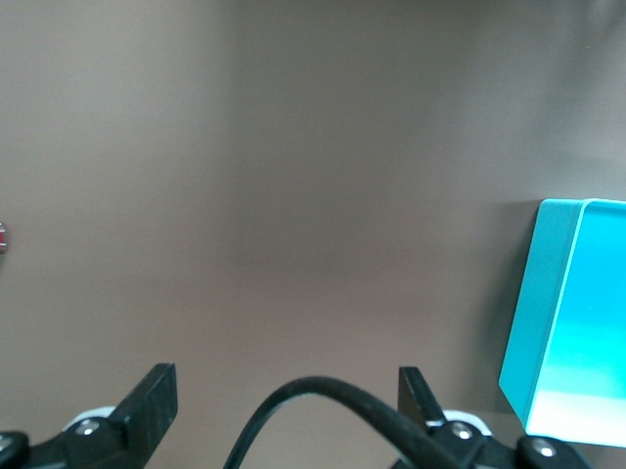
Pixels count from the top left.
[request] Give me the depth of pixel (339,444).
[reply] approximately 556 millimetres
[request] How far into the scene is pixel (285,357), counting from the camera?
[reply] approximately 529 millimetres
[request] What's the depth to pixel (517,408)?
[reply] approximately 469 millimetres
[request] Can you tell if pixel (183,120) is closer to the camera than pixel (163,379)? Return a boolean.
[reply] false
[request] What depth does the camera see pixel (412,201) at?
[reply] approximately 484 millimetres
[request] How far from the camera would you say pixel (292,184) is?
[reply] approximately 481 millimetres
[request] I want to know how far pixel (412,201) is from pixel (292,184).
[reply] approximately 154 millimetres
